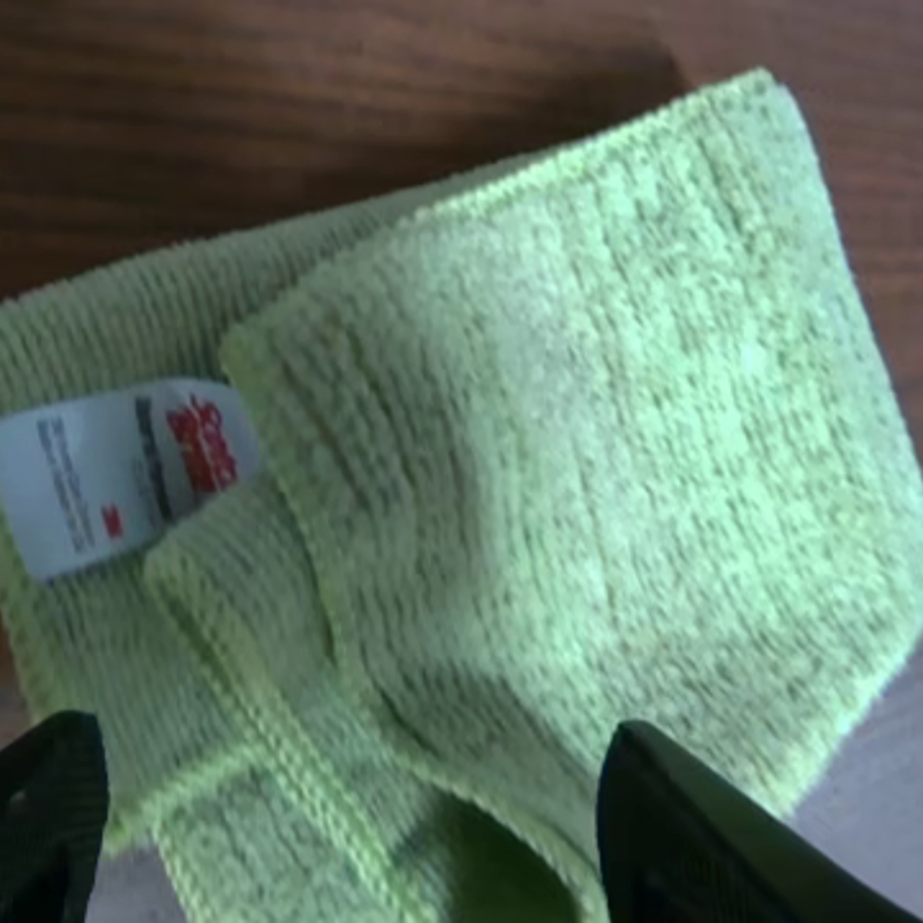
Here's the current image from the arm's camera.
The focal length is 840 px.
From the camera's own point of view, is the white tag at (x=111, y=462) toward its right or left?
=> Left
Ignoring the half of the frame that the white tag at (x=111, y=462) is in, which half remains to look at, left or right?
=> Right
